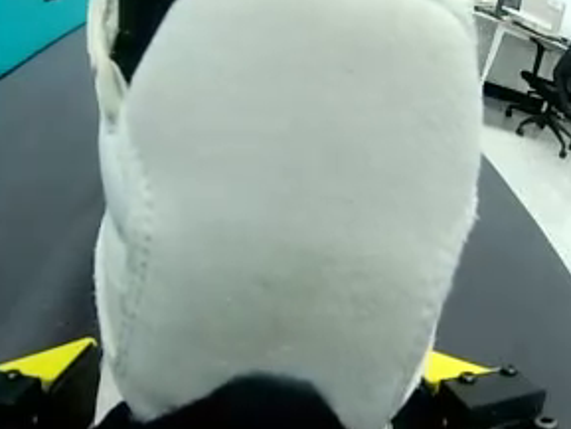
* **range to the surface at [522, 105]:** 120.2 inches
* **farther target (the surface at [481, 248], the surface at [269, 101]):** The surface at [481, 248]
* **farther target (the surface at [80, 200], the surface at [506, 145]):** The surface at [506, 145]
* **lens-to-surface at [8, 133] distance:** 8.5 inches
